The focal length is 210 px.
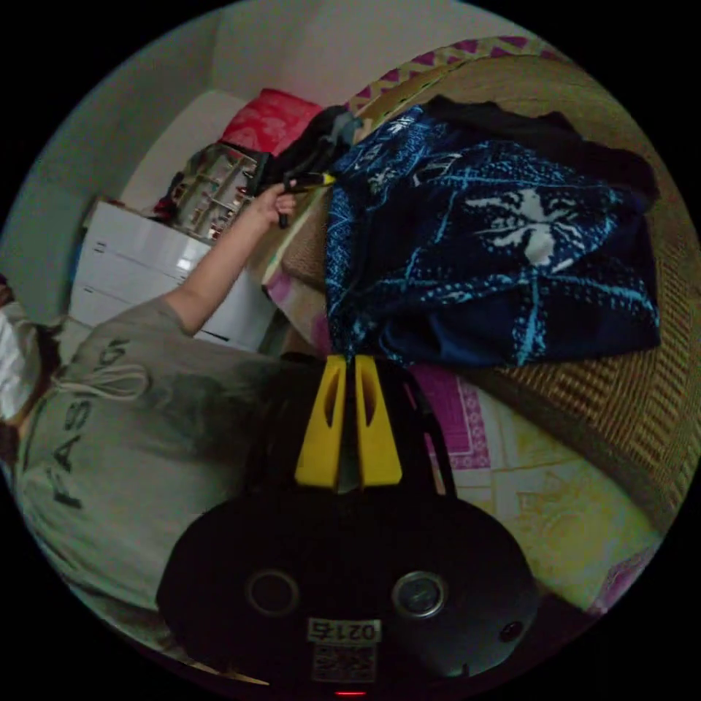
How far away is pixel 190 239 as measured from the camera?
1781 mm

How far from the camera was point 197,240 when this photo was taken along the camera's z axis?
1841 millimetres

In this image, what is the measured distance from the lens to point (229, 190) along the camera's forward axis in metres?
2.04

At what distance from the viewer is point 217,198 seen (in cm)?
200.6

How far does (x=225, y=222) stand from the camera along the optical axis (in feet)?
7.46

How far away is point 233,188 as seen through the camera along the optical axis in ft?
6.71

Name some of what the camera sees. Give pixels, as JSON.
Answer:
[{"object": "mat", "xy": [621, 394]}]

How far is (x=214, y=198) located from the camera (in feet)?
6.43

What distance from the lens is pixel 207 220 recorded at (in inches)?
84.64
